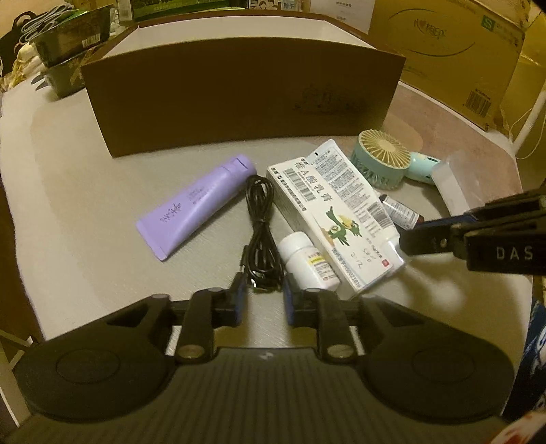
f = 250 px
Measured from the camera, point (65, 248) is 18.4cm away.
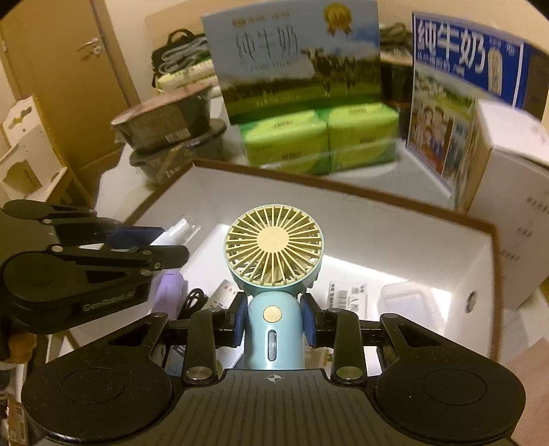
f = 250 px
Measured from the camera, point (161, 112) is 37.2cm away.
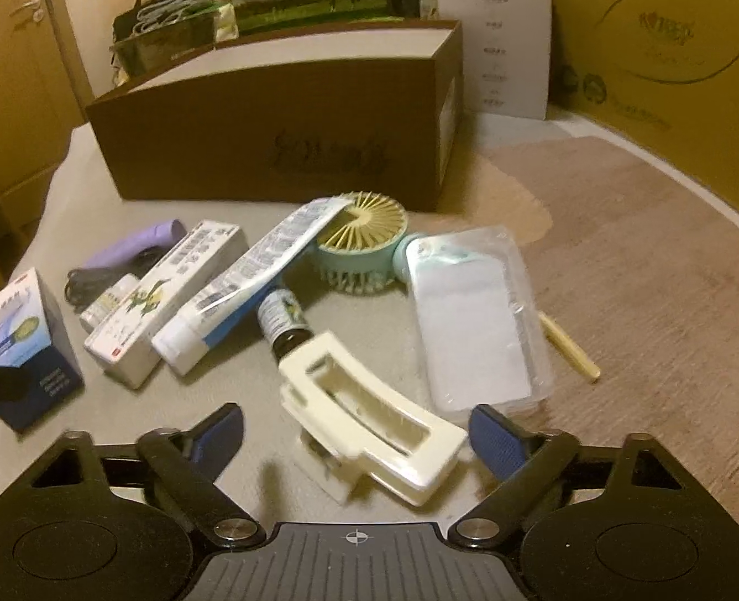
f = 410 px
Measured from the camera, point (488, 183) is 33.7cm away.
